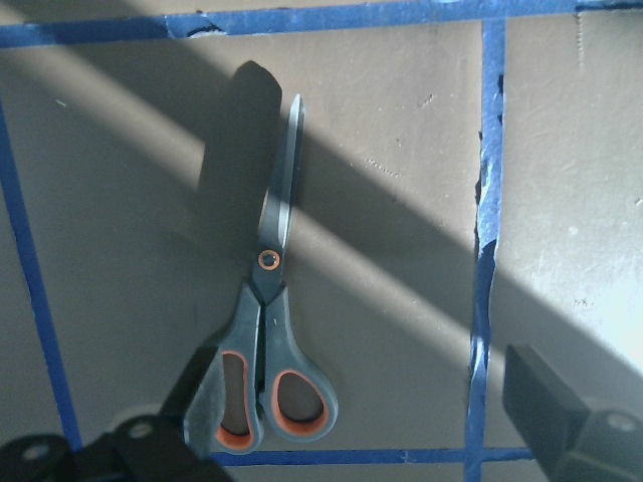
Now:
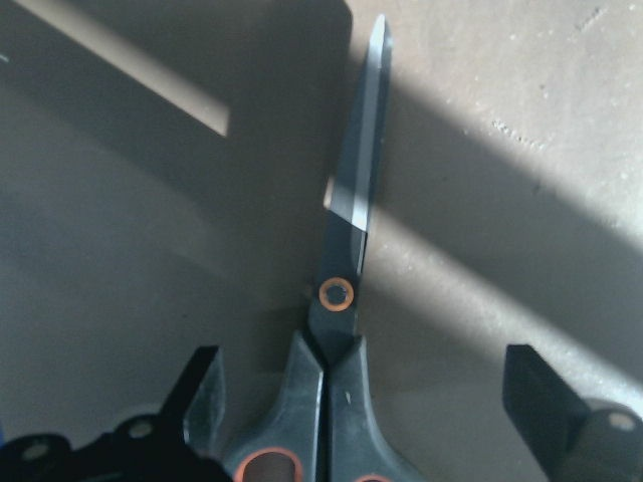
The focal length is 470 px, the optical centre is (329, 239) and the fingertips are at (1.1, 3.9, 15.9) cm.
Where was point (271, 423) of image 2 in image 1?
[228, 335]
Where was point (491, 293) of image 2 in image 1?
[367, 263]
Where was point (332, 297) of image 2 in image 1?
[266, 261]
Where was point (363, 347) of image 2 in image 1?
[285, 292]
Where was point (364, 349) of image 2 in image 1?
[286, 293]
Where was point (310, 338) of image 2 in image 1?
[253, 286]
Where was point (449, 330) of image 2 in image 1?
[340, 284]
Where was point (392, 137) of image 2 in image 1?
[305, 165]
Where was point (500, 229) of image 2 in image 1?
[372, 224]
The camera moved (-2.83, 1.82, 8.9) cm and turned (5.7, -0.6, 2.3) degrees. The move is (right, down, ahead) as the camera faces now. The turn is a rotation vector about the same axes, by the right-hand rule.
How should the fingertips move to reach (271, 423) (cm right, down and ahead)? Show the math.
In image 1: (228, 335)
Lens distortion: small
With the camera's turn undone = (228, 335) rotated by (-5.7, 0.6, -2.3) degrees = (236, 389)
Shift in x = 236 - 271 = -35 px
Pixels from centre = 236 - 329 = -93 px
Depth = (focal length * move right - pixels from centre * move ahead) / shift = (470 * (-2.83) - (-93) * 8.9) / (-35) = (-1330.1 - (-827.7)) / (-35) = -502.4 / (-35) = 14.4 cm
Right of the camera = (x - centre x) * depth / focal length = (271 - 329) * 14.4 / 470 = -1.8 cm
Down from the camera = (y - centre y) * depth / focal length = (423 - 239) * 14.4 / 470 = 5.6 cm
From the fingertips = (right, down, depth) - fingertips = (-1.8, 5.6, 14.4) - (1.1, 3.9, 15.9) = (-2.9, 1.7, -1.5) cm
Between the fingers? maybe
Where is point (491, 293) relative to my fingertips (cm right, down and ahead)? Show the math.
In image 1: (367, 263)
Lens distortion: small
With the camera's turn undone = (367, 263) rotated by (-5.7, 0.6, -2.3) degrees = (374, 309)
Shift in x = 374 - 491 = -117 px
Pixels from centre = 374 - 329 = 45 px
Depth = (focal length * move right - pixels from centre * move ahead) / shift = (470 * (-2.83) - 45 * 8.9) / (-117) = (-1330.1 - 400.5) / (-117) = -1730.6 / (-117) = 14.8 cm
Right of the camera = (x - centre x) * depth / focal length = (491 - 329) * 14.8 / 470 = 5.1 cm
Down from the camera = (y - centre y) * depth / focal length = (293 - 239) * 14.8 / 470 = 1.7 cm
From the fingertips = (right, down, depth) - fingertips = (5.1, 1.7, 14.8) - (1.1, 3.9, 15.9) = (4.0, -2.2, -1.1) cm
Between the fingers? no
